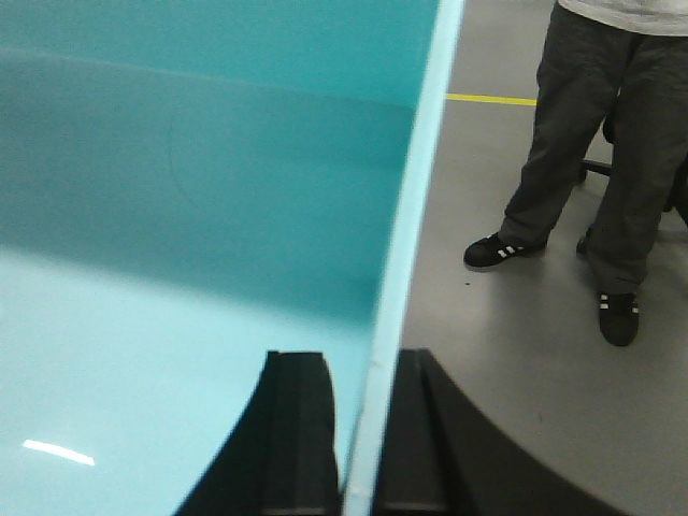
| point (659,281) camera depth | 61.4 inches |
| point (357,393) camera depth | 9.2 inches |
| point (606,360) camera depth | 54.4 inches |
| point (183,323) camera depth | 9.2 inches |
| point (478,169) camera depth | 78.3 inches |
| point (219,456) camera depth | 3.1 inches |
